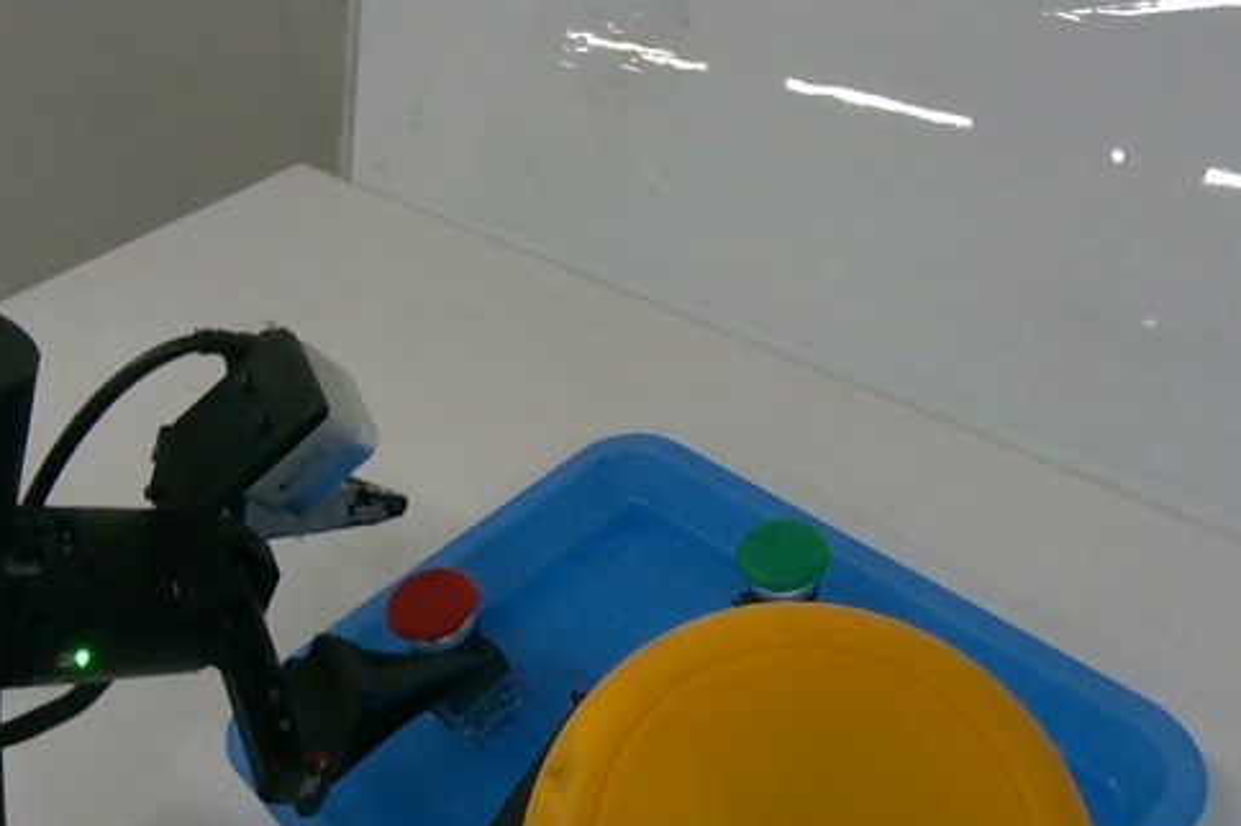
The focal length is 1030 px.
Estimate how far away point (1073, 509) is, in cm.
52.0
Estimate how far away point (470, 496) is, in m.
0.571
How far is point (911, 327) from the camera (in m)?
0.596
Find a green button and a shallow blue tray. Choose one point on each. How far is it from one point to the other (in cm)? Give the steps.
Green button: at (783, 555), depth ≈ 40.7 cm
Shallow blue tray: at (611, 550), depth ≈ 52.4 cm
Offset across the image ≈ 7.4 cm
Depth offset = 52.4 − 40.7 = 11.7 cm
Straight-line distance = √(offset across the image² + depth offset²) = √(7.4² + 11.7²) = 13.8 cm
